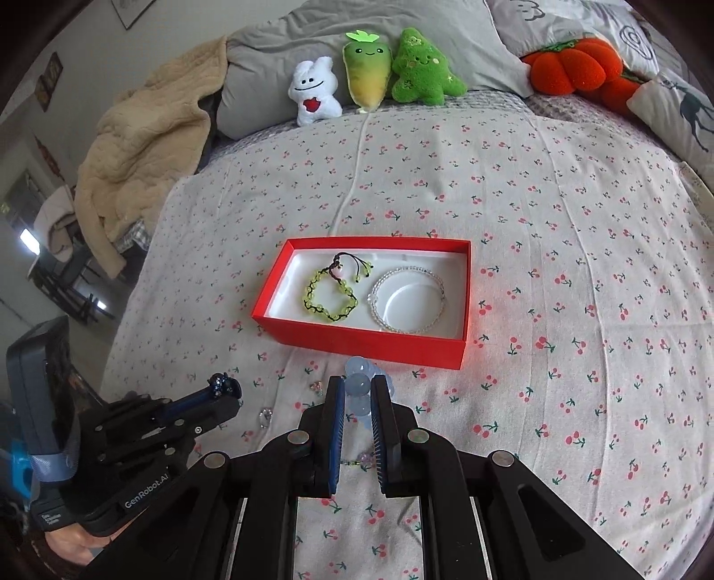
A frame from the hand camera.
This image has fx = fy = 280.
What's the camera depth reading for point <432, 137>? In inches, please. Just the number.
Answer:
13.3
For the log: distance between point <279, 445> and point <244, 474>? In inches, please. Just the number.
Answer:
0.6
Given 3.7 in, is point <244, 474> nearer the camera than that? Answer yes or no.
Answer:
yes
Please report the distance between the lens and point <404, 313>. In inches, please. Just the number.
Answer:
8.6
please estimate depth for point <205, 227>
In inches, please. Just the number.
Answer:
18.5
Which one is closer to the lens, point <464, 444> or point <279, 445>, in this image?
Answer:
point <279, 445>
